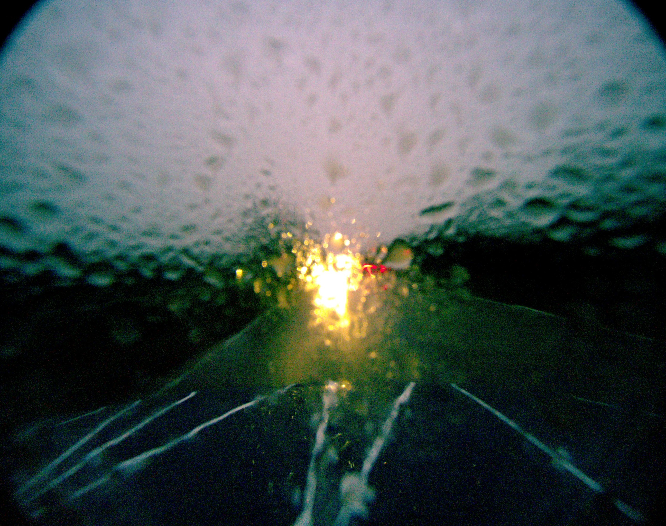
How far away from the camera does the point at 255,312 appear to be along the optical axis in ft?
27.6

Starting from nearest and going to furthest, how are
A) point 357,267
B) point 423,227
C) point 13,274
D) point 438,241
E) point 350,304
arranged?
point 350,304
point 13,274
point 438,241
point 423,227
point 357,267

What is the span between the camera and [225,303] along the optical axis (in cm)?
1234

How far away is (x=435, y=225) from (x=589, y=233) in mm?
18012

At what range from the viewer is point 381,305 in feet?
29.2

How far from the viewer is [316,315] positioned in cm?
756

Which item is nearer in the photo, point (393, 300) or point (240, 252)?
point (393, 300)

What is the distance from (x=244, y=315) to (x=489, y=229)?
20.6 metres

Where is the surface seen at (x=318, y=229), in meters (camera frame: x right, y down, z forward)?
(-3.24, -7.51, 48.81)

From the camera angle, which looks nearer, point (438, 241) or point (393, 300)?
point (393, 300)

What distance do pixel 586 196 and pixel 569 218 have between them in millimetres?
1059

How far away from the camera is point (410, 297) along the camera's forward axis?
10478mm

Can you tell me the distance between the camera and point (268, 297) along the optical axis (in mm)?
12133

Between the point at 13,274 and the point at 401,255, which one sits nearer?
the point at 13,274

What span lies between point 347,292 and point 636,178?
12208mm

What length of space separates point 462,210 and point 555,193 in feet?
28.3

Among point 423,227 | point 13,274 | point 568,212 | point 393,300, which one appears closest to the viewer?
point 393,300

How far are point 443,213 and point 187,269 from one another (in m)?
30.7

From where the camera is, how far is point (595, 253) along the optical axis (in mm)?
8955

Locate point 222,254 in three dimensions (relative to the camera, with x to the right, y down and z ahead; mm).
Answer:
(-8725, -875, 18323)

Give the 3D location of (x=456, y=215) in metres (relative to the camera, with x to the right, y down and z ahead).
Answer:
(11.84, -4.84, 22.58)

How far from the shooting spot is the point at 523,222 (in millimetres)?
12663

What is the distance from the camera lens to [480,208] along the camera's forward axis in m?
19.1
